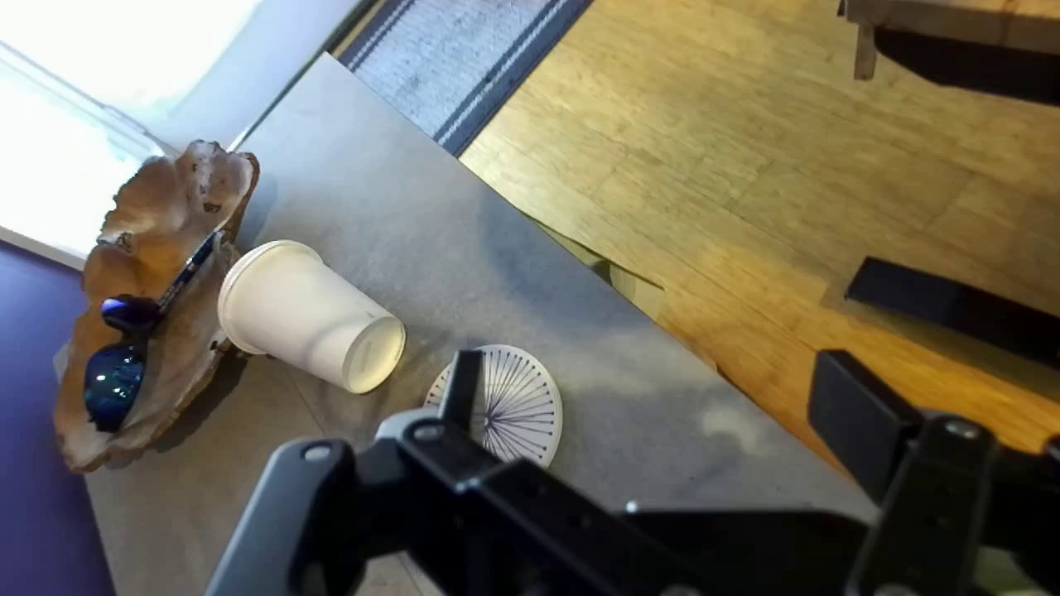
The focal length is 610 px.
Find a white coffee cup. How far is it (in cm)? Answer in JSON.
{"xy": [311, 319], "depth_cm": 40.5}
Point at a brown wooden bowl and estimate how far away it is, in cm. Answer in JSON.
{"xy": [148, 207], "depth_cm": 61.0}
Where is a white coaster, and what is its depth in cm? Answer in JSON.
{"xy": [526, 405], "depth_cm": 37.9}
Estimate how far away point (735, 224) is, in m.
1.205
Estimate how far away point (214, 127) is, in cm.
215.3
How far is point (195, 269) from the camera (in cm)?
56.2
